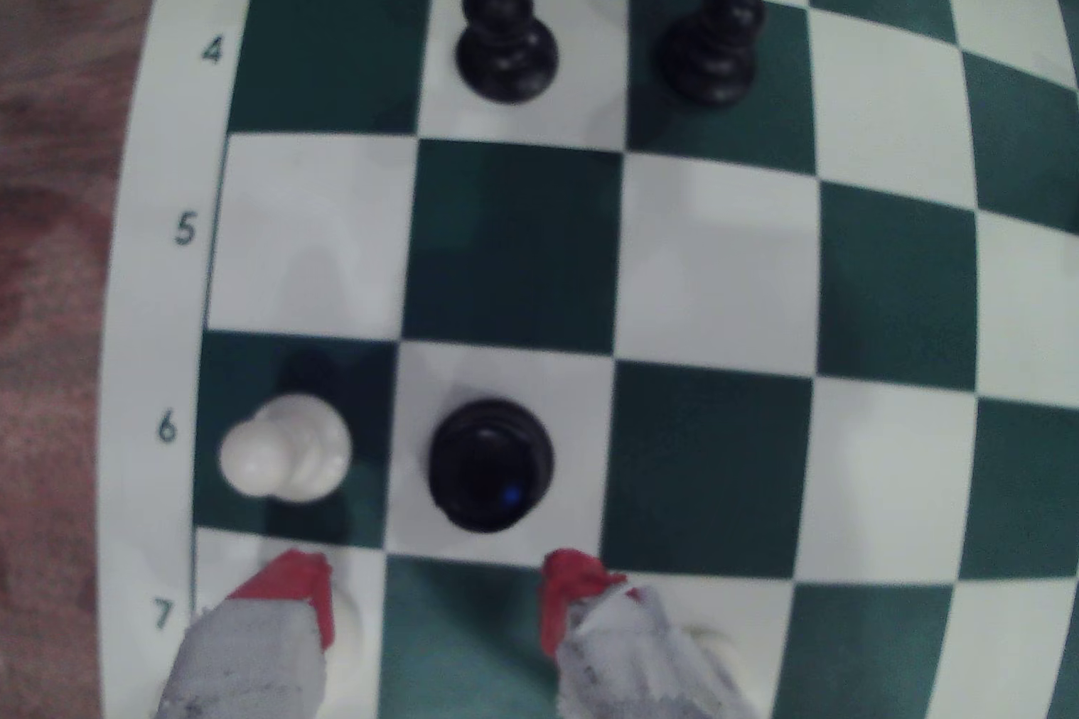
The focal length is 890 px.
The breadth of the white pawn at <288, 448> is about 1.8 cm.
